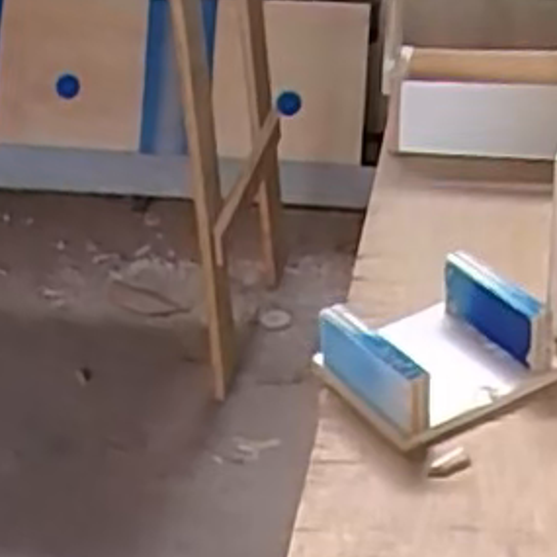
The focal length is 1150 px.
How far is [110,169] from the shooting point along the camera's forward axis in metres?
2.544

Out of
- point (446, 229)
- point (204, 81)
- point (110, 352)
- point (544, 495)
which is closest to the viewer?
point (544, 495)

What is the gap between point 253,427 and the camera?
1878 mm

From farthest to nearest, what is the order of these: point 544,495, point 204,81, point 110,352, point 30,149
1. point 30,149
2. point 110,352
3. point 204,81
4. point 544,495

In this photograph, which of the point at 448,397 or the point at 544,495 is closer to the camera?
the point at 544,495

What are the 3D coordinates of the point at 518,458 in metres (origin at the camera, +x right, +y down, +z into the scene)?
(0.130, 0.097, 0.631)

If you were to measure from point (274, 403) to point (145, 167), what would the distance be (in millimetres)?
798

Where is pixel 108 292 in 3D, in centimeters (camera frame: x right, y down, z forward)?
(-33.0, 2.5, 223.4)

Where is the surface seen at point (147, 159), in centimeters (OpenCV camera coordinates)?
(-28.6, -26.1, 248.9)

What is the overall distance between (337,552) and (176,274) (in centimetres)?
173.0

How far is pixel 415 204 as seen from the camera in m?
0.887

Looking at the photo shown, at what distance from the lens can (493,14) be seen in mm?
916

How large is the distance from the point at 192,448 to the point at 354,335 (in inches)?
49.17

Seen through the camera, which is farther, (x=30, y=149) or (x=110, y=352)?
(x=30, y=149)

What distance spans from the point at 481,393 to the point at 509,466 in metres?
0.057

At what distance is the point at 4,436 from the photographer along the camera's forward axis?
194.1 cm

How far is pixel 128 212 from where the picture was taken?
8.025ft

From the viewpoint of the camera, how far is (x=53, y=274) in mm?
2284

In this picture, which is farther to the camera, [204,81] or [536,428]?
[204,81]

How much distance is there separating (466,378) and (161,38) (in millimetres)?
1761

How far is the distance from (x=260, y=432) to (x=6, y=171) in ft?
3.234

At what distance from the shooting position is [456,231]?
841mm

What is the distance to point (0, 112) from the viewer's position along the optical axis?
2542mm
